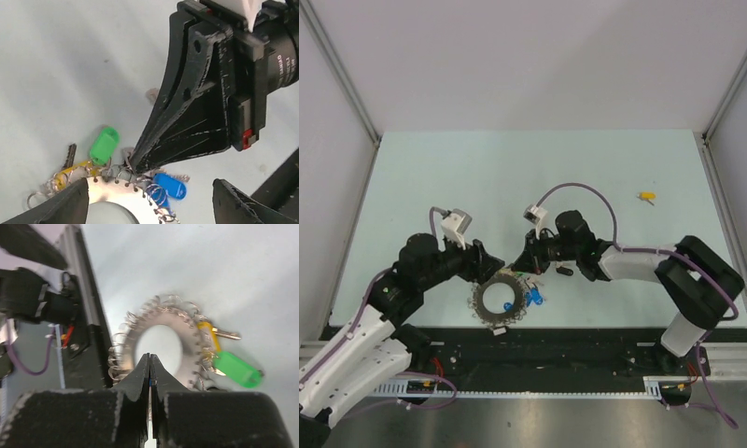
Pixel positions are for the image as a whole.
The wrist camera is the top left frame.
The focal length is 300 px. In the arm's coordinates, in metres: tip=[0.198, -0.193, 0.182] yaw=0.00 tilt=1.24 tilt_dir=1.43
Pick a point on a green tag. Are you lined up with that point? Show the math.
Green tag: pixel (103, 143)
Where the gripper would land, going straight down: (86, 220)
Offset right in the picture ≈ 0.012 m
Offset up in the picture ≈ 0.081 m
Picture right, in the arm's axes = (cos(yaw), sin(yaw)) = (cos(0.00), sin(0.00)) = (1.000, 0.000)
Picture up, in the arm's axes = (-sin(yaw), cos(yaw)) = (0.000, 1.000)
Move = offset right · picture right + offset up · picture up = 0.012 · (1.000, 0.000) + 0.081 · (0.000, 1.000) = (0.012, 0.081) m
Target = tip + move = (0.198, -0.193) + (0.012, 0.081) = (0.210, -0.112) m
Length of the move = √(0.012² + 0.081²) = 0.082 m
Lined up (within 0.02 m)? 0.082 ≥ 0.02, so no
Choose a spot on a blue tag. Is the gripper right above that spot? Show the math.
Blue tag: pixel (170, 186)
Where the gripper would land, going straight down: (86, 220)
Offset right in the picture ≈ 0.094 m
Offset up in the picture ≈ 0.042 m
Picture right, in the arm's axes = (cos(yaw), sin(yaw)) = (cos(0.00), sin(0.00)) = (1.000, 0.000)
Picture up, in the arm's axes = (-sin(yaw), cos(yaw)) = (0.000, 1.000)
Move = offset right · picture right + offset up · picture up = 0.094 · (1.000, 0.000) + 0.042 · (0.000, 1.000) = (0.094, 0.042) m
Target = tip + move = (0.198, -0.193) + (0.094, 0.042) = (0.292, -0.151) m
Length of the move = √(0.094² + 0.042²) = 0.103 m
Lined up (within 0.02 m)? 0.103 ≥ 0.02, so no
